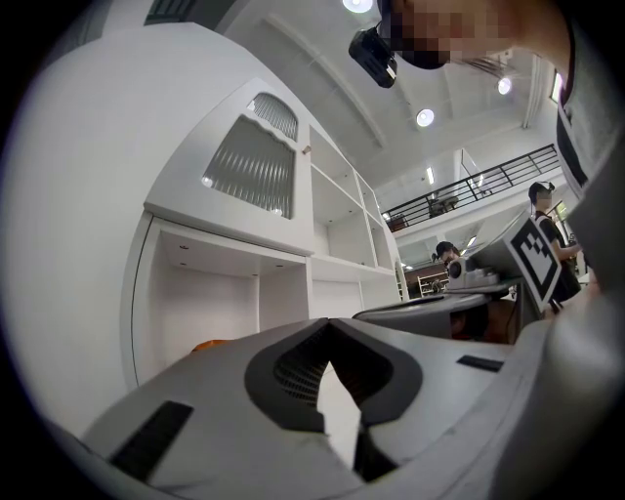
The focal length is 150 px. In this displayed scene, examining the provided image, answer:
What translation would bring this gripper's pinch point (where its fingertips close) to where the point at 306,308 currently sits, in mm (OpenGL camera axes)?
(-29, -63, -172)

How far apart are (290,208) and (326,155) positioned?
61.7 cm

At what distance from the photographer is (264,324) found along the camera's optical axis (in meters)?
0.370

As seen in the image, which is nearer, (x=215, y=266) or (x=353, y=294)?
(x=215, y=266)

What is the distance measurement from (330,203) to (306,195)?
12.36 inches

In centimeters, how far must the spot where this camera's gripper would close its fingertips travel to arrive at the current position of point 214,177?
25.1

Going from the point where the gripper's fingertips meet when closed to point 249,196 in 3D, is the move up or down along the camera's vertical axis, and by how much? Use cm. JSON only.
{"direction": "up", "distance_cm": 14.6}

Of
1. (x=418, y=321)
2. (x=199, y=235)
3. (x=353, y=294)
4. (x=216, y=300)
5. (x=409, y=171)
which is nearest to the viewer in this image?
(x=418, y=321)

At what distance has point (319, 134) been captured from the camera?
616 mm

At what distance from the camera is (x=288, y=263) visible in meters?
0.307

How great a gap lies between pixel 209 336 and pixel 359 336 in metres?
0.403

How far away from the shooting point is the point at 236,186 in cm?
22.0

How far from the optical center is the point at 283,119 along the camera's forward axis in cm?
37.1

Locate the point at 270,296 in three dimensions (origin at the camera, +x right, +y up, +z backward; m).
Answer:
(-0.119, -0.122, -0.366)

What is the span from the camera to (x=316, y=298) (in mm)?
604

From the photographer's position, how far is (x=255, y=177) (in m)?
0.254

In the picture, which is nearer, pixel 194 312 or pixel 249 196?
pixel 249 196

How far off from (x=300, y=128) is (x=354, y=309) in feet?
2.888

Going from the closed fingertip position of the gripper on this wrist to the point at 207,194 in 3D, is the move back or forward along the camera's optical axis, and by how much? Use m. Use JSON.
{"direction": "forward", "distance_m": 0.068}

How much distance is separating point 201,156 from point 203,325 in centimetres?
37.0

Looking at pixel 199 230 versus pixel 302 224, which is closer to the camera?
pixel 199 230

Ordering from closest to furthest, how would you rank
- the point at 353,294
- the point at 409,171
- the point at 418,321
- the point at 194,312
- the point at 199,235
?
the point at 418,321 → the point at 199,235 → the point at 194,312 → the point at 353,294 → the point at 409,171

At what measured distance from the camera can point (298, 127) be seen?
1.387ft

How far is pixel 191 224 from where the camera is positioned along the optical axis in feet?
0.544

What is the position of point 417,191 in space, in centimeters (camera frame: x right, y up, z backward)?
(316.4, 182.8, -392.6)

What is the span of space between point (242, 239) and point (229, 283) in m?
0.222

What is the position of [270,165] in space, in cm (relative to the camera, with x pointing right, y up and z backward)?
(-10.1, 18.7, -29.2)
